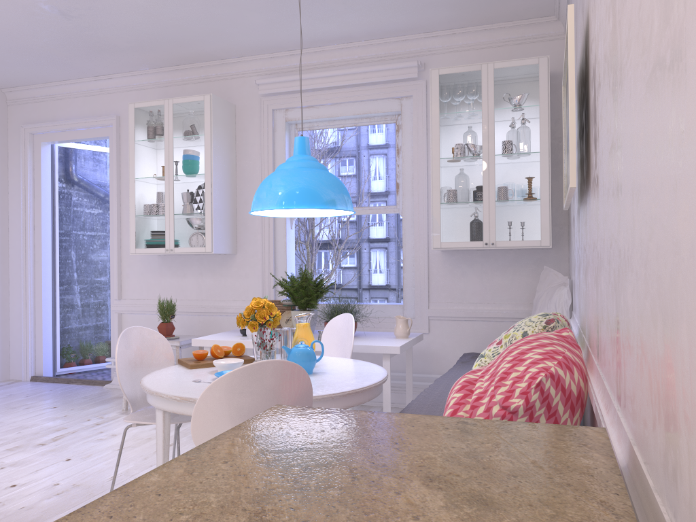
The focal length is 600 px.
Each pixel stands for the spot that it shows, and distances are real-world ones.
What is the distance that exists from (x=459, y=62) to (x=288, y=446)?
13.9 feet

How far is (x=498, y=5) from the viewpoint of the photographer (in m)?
4.21

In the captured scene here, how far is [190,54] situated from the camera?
16.8 feet

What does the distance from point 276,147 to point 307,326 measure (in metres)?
2.60

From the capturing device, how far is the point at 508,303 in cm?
456

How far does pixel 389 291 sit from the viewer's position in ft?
27.2

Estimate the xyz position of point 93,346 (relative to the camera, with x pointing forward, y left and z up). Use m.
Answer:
(6.51, 2.75, -0.93)

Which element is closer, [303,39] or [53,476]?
[53,476]

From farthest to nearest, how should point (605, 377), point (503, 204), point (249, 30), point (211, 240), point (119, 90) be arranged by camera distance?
point (119, 90)
point (211, 240)
point (249, 30)
point (503, 204)
point (605, 377)

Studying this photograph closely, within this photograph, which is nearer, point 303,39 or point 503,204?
point 503,204

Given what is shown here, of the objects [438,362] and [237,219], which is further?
[237,219]

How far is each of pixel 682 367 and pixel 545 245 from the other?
358cm

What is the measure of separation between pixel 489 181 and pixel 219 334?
89.3 inches

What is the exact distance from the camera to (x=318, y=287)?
179 inches

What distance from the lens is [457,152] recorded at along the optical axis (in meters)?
4.29

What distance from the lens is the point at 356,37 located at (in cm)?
476

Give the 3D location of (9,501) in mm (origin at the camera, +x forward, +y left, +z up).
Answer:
(2932, 1648, -1172)

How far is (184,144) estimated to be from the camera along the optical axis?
16.4 ft

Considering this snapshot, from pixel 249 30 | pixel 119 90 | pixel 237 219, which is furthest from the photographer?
pixel 119 90

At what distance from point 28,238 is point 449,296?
4220 mm

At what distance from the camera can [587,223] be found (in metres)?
2.26

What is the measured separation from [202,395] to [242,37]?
12.0 ft

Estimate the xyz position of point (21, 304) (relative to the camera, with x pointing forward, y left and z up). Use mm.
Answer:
(6067, 3287, -434)
